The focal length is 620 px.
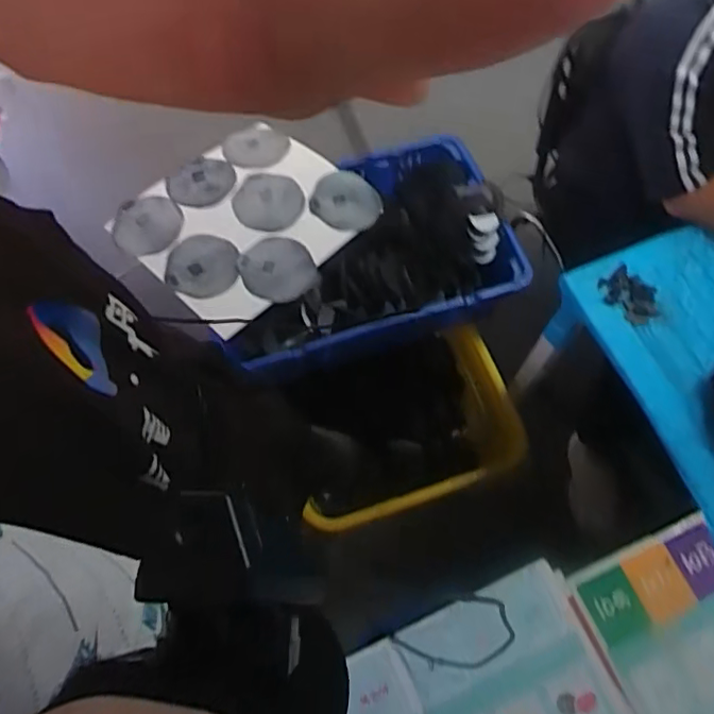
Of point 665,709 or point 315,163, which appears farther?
point 315,163

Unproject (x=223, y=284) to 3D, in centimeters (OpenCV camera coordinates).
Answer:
(-27.3, -14.9, 127.1)

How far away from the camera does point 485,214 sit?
129.0 cm

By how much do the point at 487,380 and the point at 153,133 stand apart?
94.6 centimetres

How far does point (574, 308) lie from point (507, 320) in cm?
45.3

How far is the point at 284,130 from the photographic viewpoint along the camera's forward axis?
1.439 m

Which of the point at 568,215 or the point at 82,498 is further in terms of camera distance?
the point at 568,215

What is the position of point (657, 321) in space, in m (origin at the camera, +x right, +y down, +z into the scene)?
(0.489, -0.058, 1.011)

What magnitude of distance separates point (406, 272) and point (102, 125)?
30.13 inches

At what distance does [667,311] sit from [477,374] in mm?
496

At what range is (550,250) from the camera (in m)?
1.464

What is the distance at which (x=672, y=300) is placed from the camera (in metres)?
1.030

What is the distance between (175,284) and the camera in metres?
1.277

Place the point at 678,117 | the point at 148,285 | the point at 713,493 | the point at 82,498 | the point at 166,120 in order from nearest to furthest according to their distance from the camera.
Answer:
the point at 82,498 < the point at 713,493 < the point at 678,117 < the point at 148,285 < the point at 166,120

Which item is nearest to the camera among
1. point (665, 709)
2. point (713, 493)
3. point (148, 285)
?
point (665, 709)

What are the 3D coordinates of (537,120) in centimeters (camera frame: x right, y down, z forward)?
(43.6, -57.3, 150.3)

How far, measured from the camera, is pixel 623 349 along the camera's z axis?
39.31 inches

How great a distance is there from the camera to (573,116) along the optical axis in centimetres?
135.7

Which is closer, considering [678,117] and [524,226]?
[678,117]

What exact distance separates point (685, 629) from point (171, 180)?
1267 millimetres

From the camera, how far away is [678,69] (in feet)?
3.427

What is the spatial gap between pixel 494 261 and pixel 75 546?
1.156m

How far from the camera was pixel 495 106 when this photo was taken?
1.551 m
